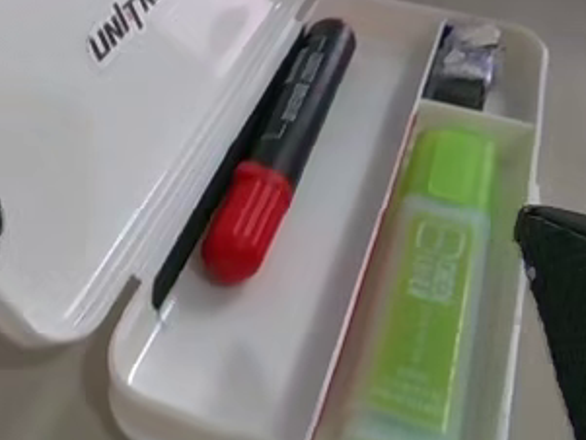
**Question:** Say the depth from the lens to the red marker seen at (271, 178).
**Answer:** About 21.7cm.

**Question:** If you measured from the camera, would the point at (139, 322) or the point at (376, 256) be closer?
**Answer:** The point at (139, 322), it seems.

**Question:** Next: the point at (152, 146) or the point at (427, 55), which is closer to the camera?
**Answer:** The point at (152, 146) is in front.

